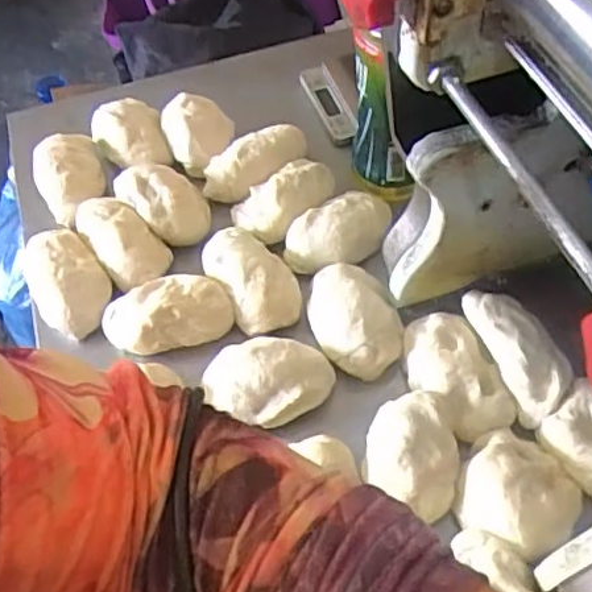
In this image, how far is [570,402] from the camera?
1.655ft

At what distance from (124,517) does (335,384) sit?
34.2 cm

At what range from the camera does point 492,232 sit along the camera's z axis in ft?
1.707

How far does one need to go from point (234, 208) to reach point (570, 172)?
0.901 feet

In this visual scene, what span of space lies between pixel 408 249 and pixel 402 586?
0.351 metres

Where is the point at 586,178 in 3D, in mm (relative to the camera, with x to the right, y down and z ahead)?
(190, -77, 486)

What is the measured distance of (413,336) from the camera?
548 mm

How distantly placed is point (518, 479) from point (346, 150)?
342 millimetres

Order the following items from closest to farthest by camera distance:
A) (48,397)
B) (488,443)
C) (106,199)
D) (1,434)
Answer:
(1,434) < (48,397) < (488,443) < (106,199)

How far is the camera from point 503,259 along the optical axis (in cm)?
55.5

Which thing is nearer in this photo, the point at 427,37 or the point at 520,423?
the point at 427,37

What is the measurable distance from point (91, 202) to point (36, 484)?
1.470 ft

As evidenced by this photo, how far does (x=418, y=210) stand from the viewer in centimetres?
51.1

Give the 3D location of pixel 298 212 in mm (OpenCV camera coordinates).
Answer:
(2, -69, 612)

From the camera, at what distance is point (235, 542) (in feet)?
0.697

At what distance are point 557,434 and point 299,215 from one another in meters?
0.256

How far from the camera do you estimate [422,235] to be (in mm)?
511

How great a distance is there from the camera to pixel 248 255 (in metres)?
0.582

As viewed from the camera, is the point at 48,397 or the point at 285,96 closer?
the point at 48,397

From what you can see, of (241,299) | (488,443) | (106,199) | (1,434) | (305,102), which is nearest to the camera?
(1,434)

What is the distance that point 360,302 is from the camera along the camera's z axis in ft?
1.802

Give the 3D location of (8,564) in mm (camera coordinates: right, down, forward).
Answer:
(-79, 74, 204)
